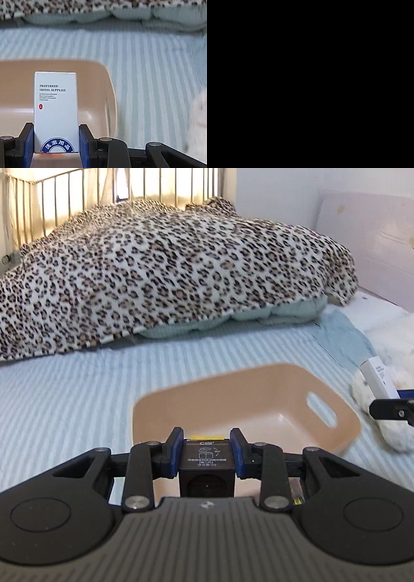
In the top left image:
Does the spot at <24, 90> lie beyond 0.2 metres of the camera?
yes
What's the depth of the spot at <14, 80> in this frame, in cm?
~39.0 centimetres
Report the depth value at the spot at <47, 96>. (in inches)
~5.1 inches
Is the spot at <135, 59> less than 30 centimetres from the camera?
no
